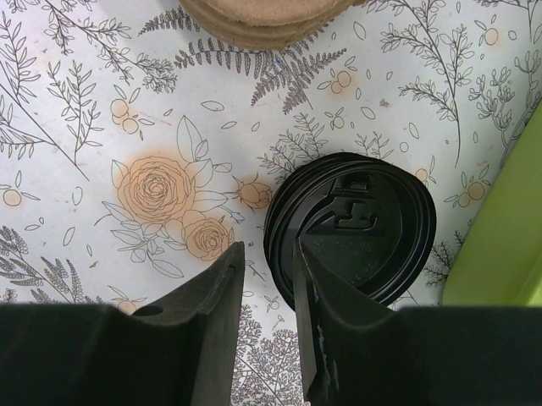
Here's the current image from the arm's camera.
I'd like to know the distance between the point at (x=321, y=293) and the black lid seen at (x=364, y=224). 10.3 centimeters
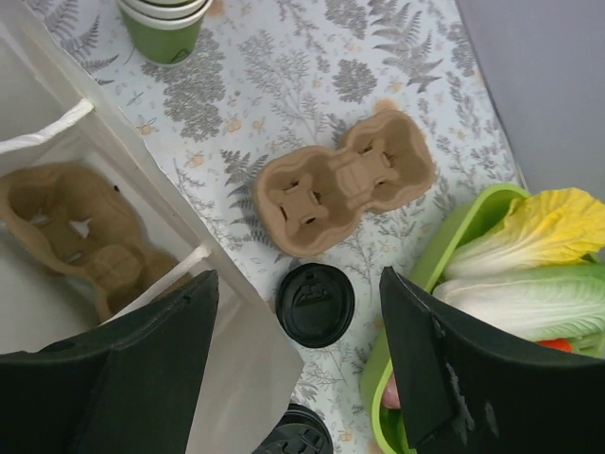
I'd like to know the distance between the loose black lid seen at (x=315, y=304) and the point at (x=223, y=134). 21.7 centimeters
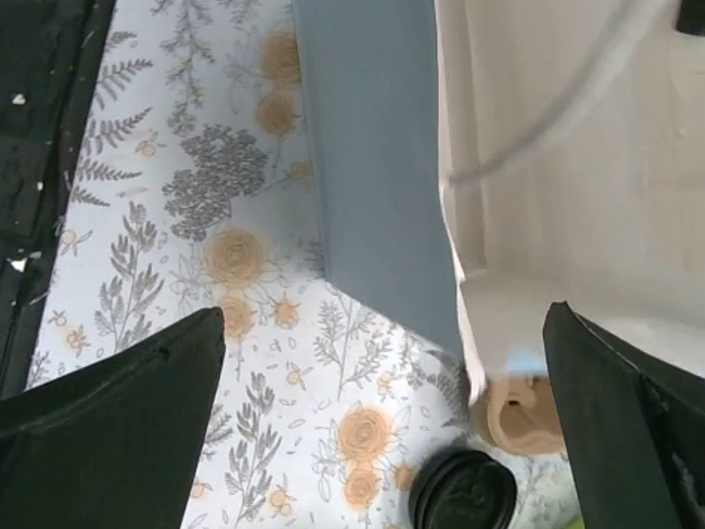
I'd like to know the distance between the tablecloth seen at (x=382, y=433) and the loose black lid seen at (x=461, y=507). 9.1 centimeters
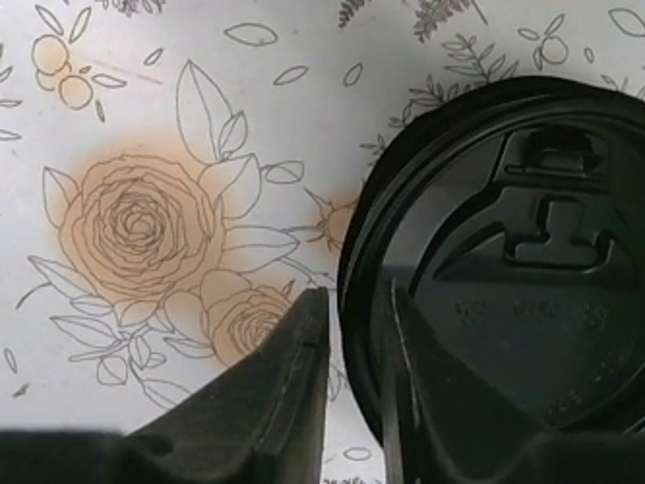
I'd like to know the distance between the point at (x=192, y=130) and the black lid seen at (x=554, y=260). 9.3 centimeters
